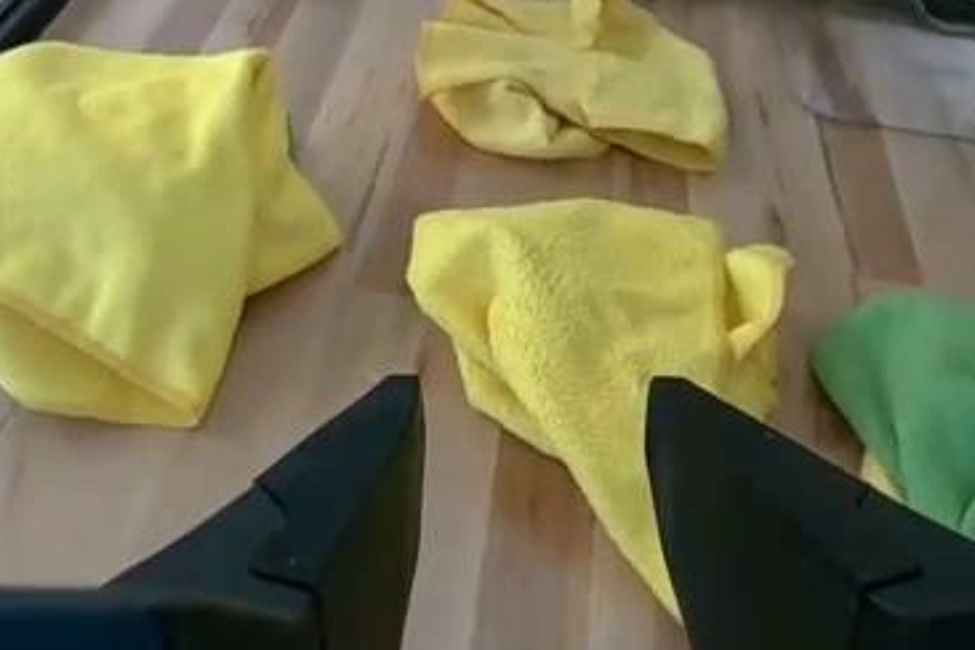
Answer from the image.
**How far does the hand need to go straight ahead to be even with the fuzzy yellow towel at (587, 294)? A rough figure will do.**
24 centimeters ahead.

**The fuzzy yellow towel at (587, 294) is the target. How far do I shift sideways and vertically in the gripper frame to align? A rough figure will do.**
Move 4 centimeters to the right and 8 centimeters down.

